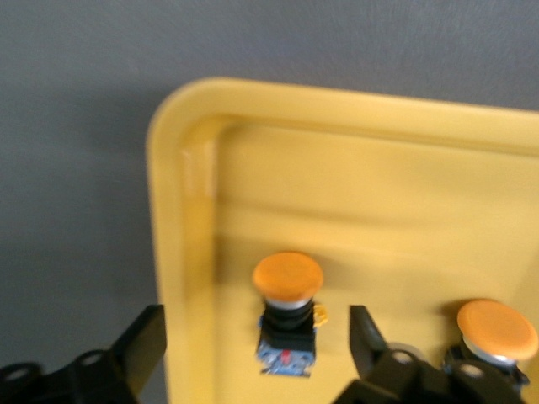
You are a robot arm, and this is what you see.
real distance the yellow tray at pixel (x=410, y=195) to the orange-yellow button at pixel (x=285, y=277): 0.08 m
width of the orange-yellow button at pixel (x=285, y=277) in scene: 0.04 m
